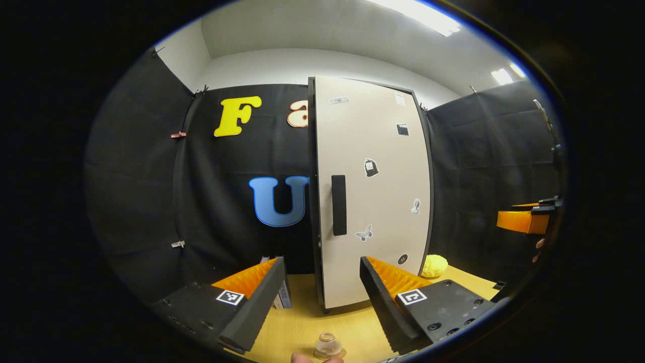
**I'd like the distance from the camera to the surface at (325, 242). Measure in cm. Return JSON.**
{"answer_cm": 39.6}

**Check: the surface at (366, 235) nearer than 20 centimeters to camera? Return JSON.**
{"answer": false}

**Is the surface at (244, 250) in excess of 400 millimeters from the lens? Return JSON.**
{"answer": true}

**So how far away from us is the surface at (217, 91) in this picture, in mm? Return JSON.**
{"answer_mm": 779}

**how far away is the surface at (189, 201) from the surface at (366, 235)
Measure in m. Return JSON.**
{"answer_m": 0.943}

